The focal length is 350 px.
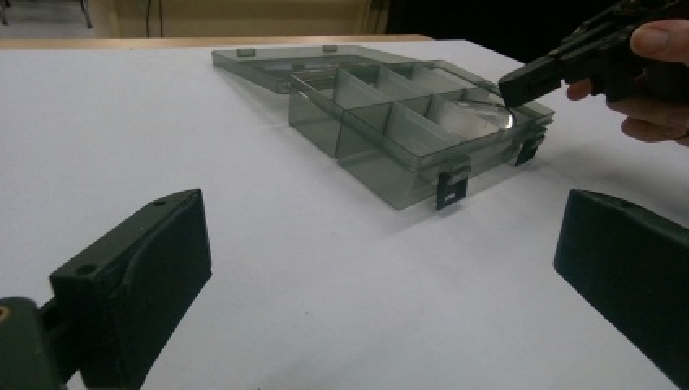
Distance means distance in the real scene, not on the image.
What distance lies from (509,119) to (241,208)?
0.733 feet

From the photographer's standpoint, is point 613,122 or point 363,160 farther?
point 613,122

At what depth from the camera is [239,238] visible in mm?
180

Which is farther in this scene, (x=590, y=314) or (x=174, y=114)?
(x=174, y=114)

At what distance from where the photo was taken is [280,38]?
560 mm

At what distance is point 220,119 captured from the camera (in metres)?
0.27

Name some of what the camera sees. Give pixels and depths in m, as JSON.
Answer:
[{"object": "box", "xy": [382, 150], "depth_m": 0.210}]

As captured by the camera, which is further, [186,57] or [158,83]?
[186,57]

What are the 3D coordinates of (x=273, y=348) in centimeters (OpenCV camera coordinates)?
(-2.7, 6.0, 13.7)

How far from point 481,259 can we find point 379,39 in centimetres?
56.2

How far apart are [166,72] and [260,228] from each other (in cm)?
22.4

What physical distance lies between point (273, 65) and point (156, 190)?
0.759ft

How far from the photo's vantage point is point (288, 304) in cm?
15.4

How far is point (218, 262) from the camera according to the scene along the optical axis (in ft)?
0.54

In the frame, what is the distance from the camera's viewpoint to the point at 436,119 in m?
0.29

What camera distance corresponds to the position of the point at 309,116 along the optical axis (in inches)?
10.21

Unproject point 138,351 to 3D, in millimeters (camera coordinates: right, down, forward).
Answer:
(-37, 28, 63)

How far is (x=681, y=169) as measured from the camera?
1.190 ft
